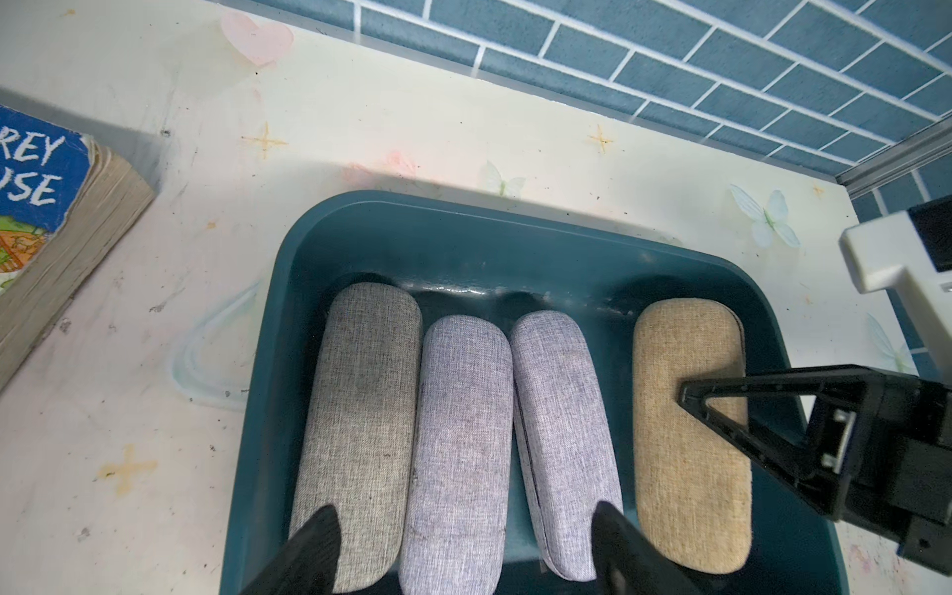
Teleop check — nudging the hand 5 inches forward, would it still be short of the grey case at (563,439)? Return JSON.
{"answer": false}

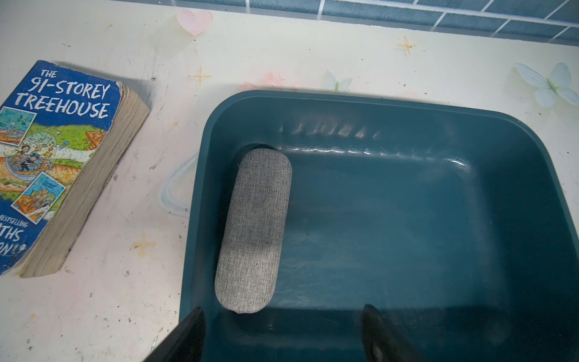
Teleop check — nudging the hand 3 inches forward, would it still be short of the book at (73,117)? Return JSON.
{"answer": true}

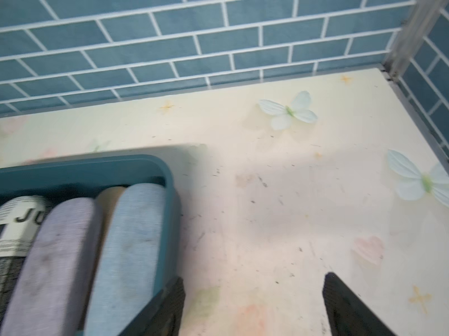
Teleop check — nudging the hand 1 inch forward, would it still be short of the adjoining lilac fabric case at (45,310)? Return JSON.
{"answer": true}

